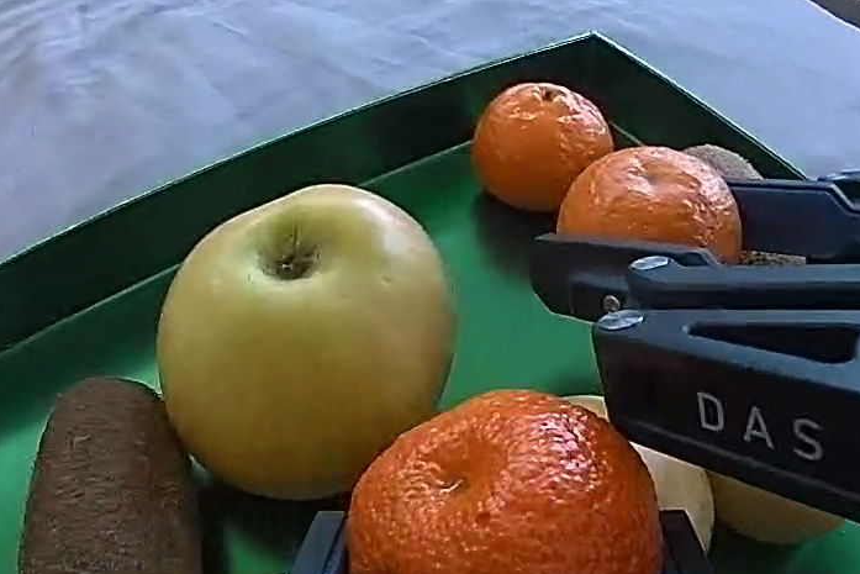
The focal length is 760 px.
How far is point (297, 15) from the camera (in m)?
0.329
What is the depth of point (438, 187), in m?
0.254
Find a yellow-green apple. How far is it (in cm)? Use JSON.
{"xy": [307, 320], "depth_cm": 15.0}
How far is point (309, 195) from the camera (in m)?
0.163
